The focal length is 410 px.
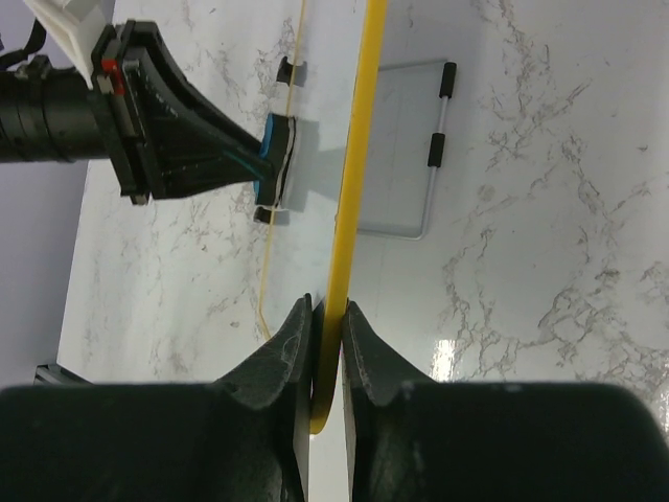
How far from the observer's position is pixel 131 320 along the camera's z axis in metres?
0.56

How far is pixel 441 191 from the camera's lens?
0.32 m

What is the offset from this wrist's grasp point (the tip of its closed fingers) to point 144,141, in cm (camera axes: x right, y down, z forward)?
(-11.6, -9.0, 10.7)

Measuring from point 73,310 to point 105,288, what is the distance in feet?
0.34

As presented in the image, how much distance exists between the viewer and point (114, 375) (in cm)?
56.7

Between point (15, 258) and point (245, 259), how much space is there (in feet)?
1.61

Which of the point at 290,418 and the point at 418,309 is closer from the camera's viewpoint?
the point at 290,418

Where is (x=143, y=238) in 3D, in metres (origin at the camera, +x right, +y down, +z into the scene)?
(-0.262, -0.018, 0.564)

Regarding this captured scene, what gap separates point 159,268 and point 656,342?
1.684ft

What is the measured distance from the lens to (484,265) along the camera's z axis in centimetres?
29.8

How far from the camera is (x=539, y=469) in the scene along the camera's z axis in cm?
2.9

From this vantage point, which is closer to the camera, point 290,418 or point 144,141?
point 290,418

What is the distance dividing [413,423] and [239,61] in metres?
0.53

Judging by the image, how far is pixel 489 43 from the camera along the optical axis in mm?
315

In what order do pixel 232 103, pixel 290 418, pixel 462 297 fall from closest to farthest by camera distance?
pixel 290 418 < pixel 462 297 < pixel 232 103

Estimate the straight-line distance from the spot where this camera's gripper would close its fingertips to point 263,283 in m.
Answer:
0.28

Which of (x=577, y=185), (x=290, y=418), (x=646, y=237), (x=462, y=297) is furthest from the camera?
(x=462, y=297)

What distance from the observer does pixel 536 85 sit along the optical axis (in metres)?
0.29

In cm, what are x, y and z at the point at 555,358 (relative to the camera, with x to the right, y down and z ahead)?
(14.6, 7.0, 26.5)

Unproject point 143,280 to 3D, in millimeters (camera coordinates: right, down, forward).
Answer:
(-256, 39, 552)

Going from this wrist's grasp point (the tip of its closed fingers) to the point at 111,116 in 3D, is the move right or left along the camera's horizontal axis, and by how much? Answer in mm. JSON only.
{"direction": "left", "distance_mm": 128}

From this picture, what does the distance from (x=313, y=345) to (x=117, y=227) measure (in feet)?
1.93

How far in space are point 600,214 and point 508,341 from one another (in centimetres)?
10.2

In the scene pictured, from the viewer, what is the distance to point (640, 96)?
0.26 m

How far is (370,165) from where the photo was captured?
0.36 m

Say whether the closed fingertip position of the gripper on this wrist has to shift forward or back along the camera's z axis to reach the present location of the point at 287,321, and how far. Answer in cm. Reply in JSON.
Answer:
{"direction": "back", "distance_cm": 2.9}

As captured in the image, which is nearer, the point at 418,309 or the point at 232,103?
the point at 418,309
